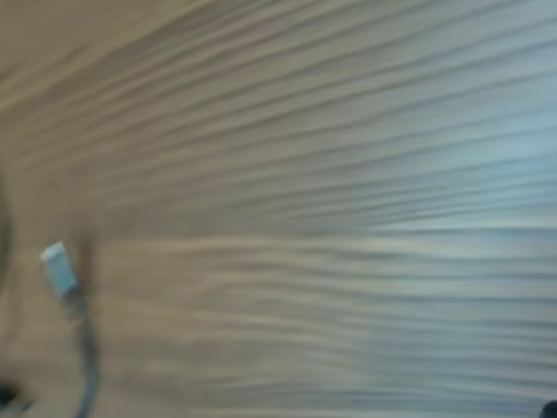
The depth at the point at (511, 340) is 26.8 centimeters.
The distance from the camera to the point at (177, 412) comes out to 35.7 centimeters.
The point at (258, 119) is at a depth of 32.1 centimeters.
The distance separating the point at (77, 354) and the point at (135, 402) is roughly 5.2 centimeters.
